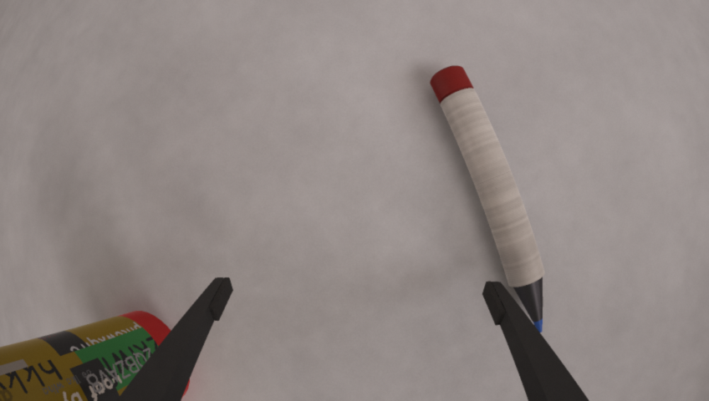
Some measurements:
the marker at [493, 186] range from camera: 10.8 cm
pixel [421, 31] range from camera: 13.2 cm
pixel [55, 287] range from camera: 14.2 cm
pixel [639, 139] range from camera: 11.7 cm
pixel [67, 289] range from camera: 14.0 cm
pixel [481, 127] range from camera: 11.0 cm
